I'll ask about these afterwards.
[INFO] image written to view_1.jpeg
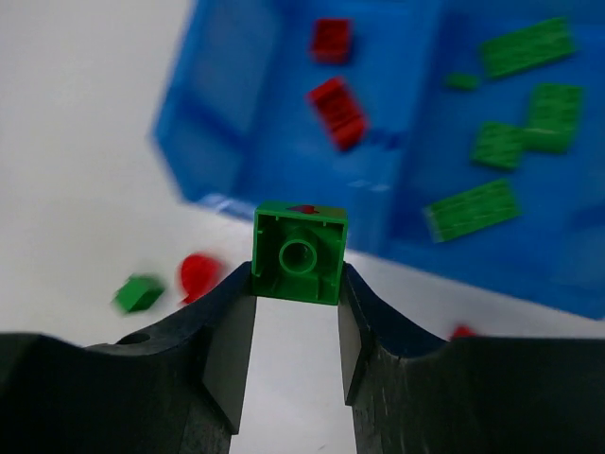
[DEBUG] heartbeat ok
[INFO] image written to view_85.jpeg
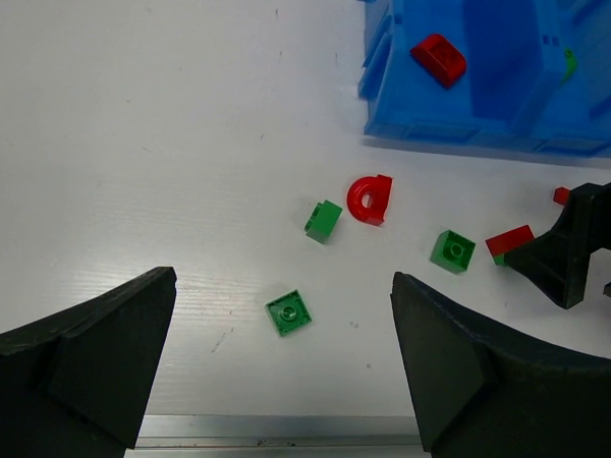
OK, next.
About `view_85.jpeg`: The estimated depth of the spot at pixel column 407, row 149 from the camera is 0.442 metres.
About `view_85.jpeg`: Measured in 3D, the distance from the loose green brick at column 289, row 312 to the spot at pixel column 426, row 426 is 0.262 metres.
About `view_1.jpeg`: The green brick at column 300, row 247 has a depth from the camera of 0.139 metres.
